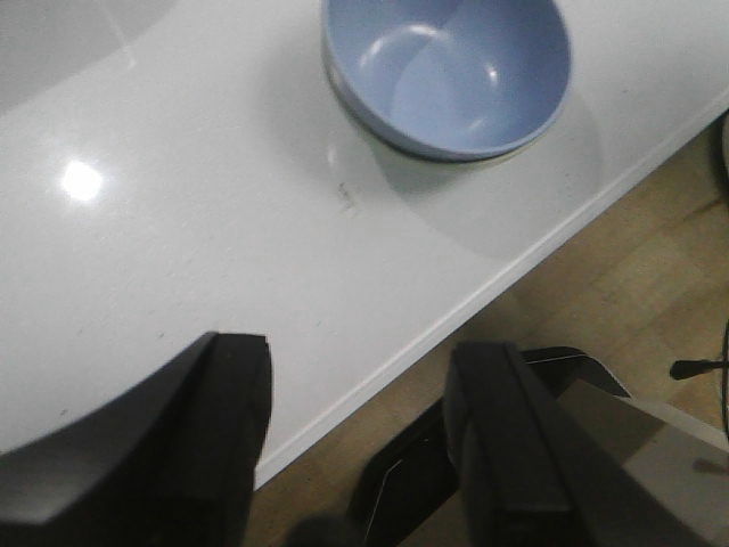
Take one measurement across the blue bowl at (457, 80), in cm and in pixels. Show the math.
True size ≈ 12.5 cm
Edge pixels: (330, 80), (567, 80)
Size in the image = 567 − 330 = 237 px
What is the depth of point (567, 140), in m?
0.353
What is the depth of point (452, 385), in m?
0.106
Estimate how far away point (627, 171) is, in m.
0.350
